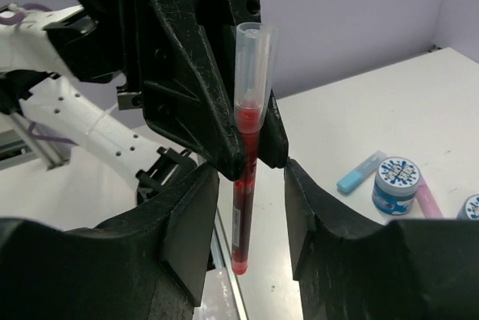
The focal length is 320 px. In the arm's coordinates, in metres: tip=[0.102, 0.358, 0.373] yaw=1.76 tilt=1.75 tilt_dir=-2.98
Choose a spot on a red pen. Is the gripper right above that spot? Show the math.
Red pen: pixel (256, 39)
Spot straight below the gripper: (250, 166)
Error right in the image ≈ 0.015 m
Error up in the image ≈ -0.009 m (as if seen from straight overhead; perspective puts the point's pixel above the landing spot)
Image right, in the arm's axes = (cos(yaw), sin(yaw)) = (cos(1.76), sin(1.76)) = (-0.188, 0.982)
Image up, in the arm's axes = (-sin(yaw), cos(yaw)) = (-0.982, -0.188)
Move = error right × image right + error up × image up = 0.015 × (-0.188, 0.982) + (-0.009) × (-0.982, -0.188) = (0.006, 0.016) m
Target = tip + move = (0.102, 0.358) + (0.006, 0.016) = (0.108, 0.374) m
Distance to move = √(0.006² + 0.016²) = 0.017 m
Lined up (within 0.02 m)? 0.017 < 0.02, so yes
